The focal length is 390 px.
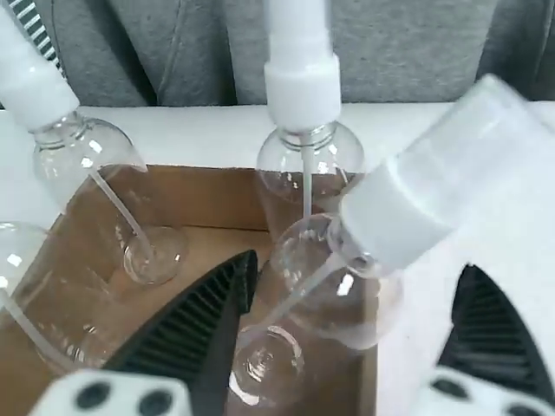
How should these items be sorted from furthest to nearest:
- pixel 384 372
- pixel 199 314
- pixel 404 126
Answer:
pixel 404 126 > pixel 384 372 > pixel 199 314

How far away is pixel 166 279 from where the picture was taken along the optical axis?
0.25m

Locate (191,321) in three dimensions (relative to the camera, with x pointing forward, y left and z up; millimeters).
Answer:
(96, 23, -28)

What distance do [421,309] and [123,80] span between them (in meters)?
0.34

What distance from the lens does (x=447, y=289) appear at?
8.62 inches

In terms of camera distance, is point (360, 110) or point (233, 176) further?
point (360, 110)

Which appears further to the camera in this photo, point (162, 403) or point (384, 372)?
point (384, 372)

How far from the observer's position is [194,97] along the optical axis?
373 millimetres

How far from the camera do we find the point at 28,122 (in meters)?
0.15

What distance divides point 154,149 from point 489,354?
0.29 metres

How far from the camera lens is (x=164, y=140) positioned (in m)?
0.33

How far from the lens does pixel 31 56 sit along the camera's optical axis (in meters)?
0.14

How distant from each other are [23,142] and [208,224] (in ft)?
0.70

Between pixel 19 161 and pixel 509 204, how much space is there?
1.245 ft

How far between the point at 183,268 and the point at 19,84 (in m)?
0.14

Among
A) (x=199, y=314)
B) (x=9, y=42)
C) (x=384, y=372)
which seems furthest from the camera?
(x=384, y=372)

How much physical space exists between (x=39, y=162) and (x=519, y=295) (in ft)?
0.80

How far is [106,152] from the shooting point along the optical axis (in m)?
0.17

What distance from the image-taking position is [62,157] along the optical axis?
0.536 ft

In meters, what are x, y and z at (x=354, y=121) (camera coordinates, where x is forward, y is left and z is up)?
(0.331, -0.058, 0.073)

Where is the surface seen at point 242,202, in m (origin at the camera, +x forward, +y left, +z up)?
(0.251, 0.028, 0.004)

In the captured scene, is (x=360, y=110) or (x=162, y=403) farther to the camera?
(x=360, y=110)

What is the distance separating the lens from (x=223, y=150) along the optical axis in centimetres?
31.2
